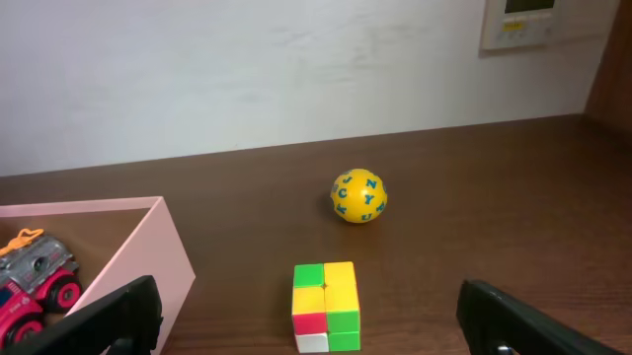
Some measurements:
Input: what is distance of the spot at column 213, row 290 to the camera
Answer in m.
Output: 0.322 m
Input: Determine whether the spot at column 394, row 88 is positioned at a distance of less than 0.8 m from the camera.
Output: yes
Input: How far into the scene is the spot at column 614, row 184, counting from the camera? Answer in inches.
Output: 16.3 in
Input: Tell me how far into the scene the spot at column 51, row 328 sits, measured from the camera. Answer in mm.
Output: 63 mm
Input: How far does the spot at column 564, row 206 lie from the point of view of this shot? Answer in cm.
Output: 38.6 cm
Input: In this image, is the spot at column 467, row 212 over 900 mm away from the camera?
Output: no
